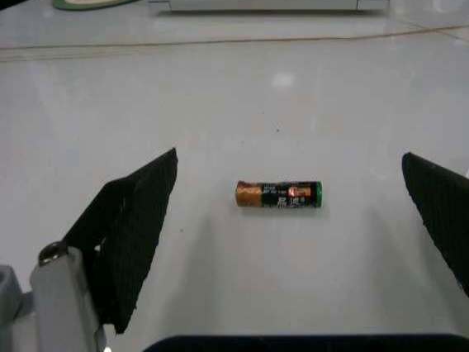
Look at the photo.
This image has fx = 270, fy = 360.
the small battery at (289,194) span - 43 millimeters.
